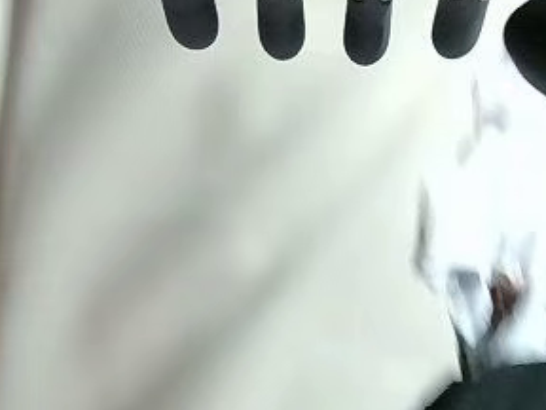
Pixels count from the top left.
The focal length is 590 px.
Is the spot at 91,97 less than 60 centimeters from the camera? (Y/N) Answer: Y
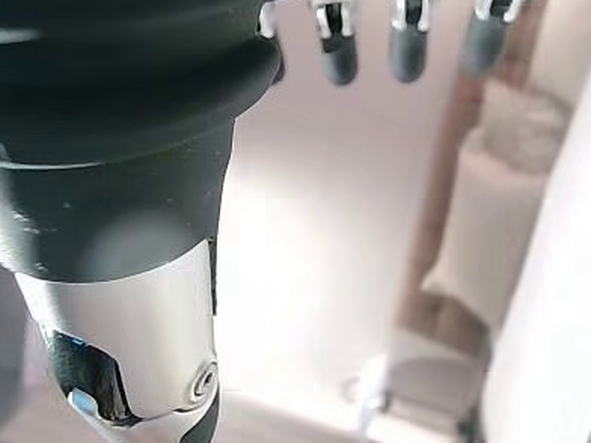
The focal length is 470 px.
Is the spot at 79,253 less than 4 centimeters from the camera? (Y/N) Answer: N
